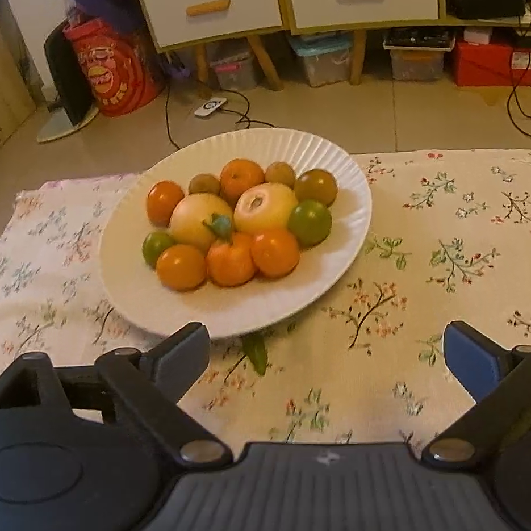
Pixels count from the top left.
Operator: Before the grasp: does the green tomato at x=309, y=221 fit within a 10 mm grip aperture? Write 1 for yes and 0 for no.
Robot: 0
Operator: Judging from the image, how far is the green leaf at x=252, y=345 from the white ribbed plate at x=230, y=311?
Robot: 28 mm.
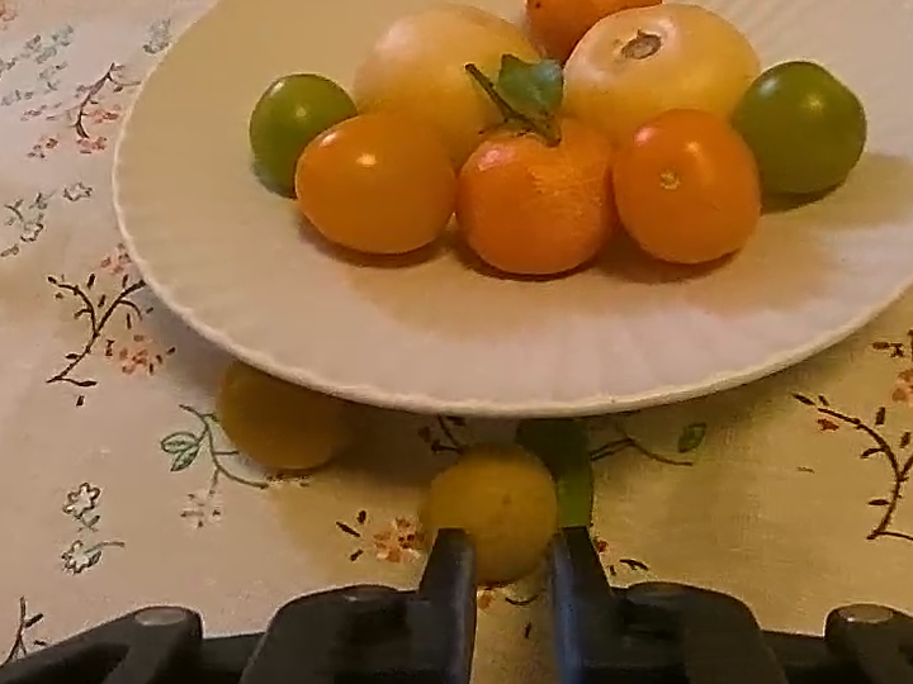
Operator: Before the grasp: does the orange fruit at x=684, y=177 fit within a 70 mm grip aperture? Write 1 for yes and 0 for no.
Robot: 1
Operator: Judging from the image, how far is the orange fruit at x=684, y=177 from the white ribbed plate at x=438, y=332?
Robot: 57 mm.
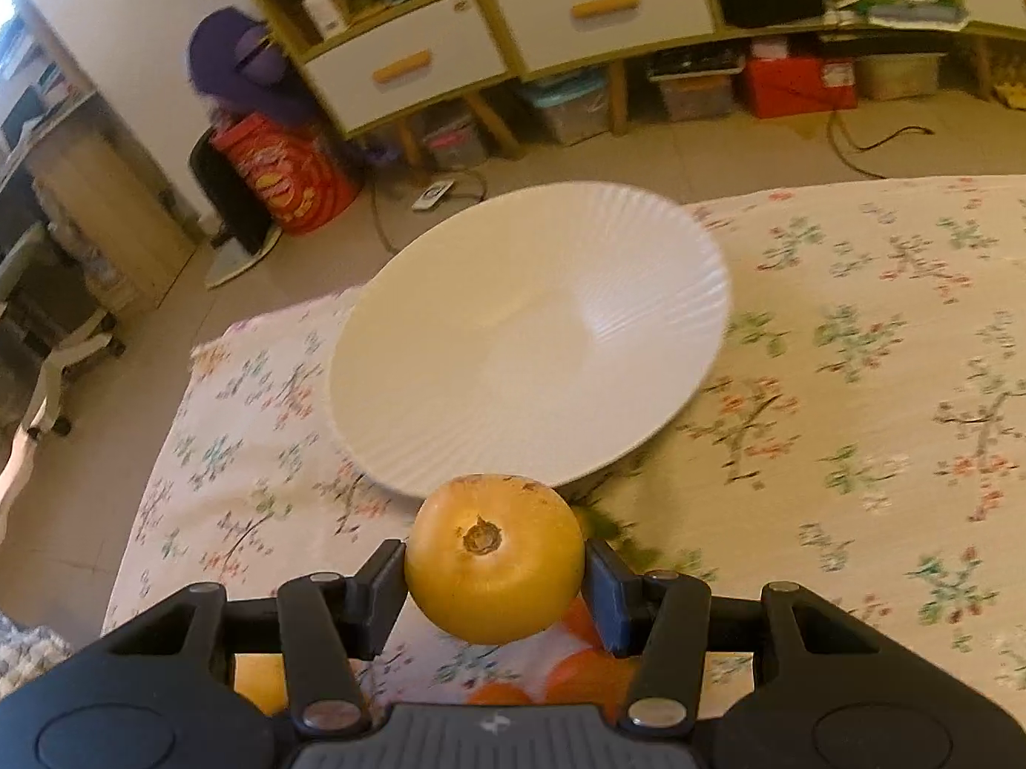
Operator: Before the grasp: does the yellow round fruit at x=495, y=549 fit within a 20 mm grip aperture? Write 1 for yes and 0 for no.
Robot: 0
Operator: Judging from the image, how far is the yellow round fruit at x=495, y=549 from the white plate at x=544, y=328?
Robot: 201 mm.
